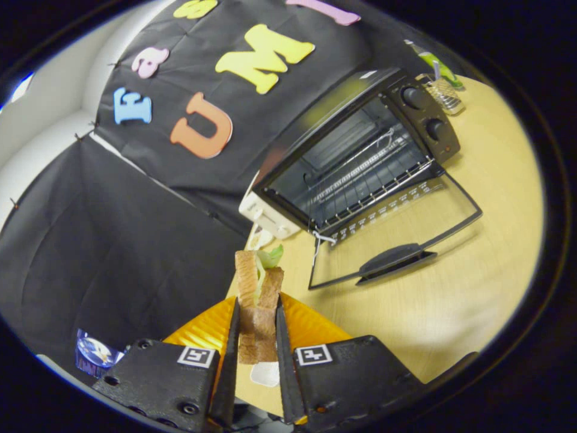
Q1. Give a pixel on the sandwich, and its distance along the optical axis in m.
A1. (258, 300), 0.124 metres

